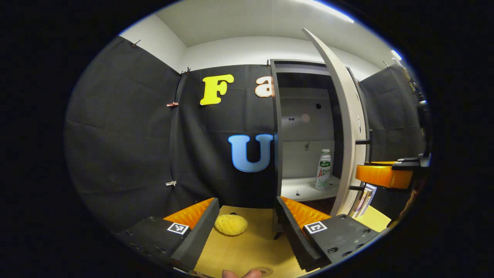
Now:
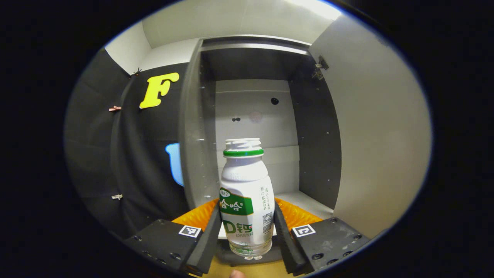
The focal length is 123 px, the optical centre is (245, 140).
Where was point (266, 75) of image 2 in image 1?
[312, 85]
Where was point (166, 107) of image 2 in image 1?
[226, 104]
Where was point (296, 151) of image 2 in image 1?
[332, 145]
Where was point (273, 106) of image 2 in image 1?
[317, 110]
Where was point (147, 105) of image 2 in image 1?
[207, 103]
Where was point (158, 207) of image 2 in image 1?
[212, 189]
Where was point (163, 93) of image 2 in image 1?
[222, 92]
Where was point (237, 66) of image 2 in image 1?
[294, 81]
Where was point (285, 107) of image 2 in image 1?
[325, 111]
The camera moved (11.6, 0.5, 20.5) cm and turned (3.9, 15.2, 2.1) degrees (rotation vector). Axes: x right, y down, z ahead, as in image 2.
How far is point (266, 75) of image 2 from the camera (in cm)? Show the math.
In image 1: (312, 85)
Lens distortion: too large to triangulate
Estimated depth ≈ 50.4 cm
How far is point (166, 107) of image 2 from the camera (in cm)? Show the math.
In image 1: (226, 104)
Lens distortion: too large to triangulate
Estimated depth ≈ 64.4 cm
